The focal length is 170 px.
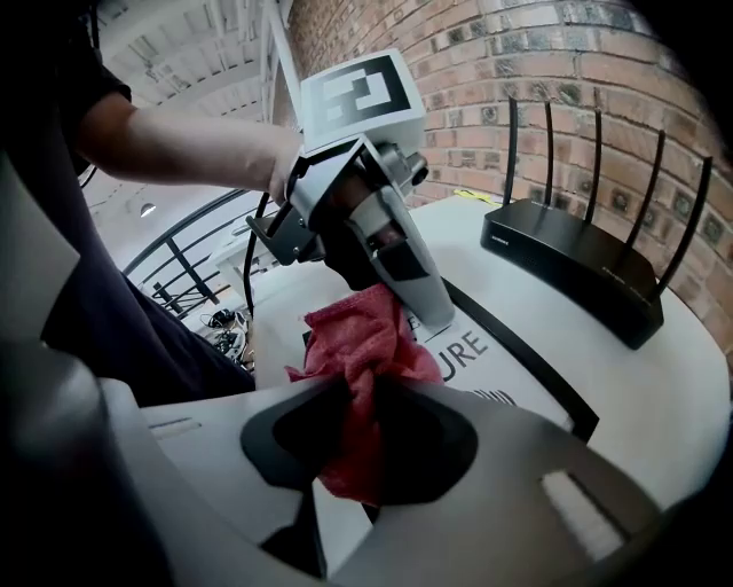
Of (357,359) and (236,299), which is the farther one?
(236,299)

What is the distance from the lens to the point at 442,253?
0.23m

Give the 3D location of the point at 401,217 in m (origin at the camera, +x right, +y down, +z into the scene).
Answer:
(0.020, -0.039, 0.088)

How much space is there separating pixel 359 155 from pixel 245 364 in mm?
1423

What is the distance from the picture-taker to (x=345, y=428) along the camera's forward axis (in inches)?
3.59

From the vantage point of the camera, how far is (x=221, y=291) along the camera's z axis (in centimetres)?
159.8

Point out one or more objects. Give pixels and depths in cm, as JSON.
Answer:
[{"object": "bunched red cloth", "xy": [364, 343], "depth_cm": 10.5}]

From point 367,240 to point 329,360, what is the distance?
8.5cm

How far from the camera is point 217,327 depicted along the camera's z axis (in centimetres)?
133.9

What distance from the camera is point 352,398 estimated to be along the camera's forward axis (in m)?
0.09

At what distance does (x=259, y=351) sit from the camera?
0.17 m

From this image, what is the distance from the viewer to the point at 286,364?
5.88 inches

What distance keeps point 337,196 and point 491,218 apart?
0.21 meters

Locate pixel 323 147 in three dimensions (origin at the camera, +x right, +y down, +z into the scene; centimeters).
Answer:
(-2.0, -7.0, 7.1)

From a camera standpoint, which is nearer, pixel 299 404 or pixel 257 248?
pixel 299 404

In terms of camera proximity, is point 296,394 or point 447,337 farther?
point 447,337

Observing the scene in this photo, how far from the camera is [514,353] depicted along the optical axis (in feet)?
0.34

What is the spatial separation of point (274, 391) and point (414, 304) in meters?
0.10
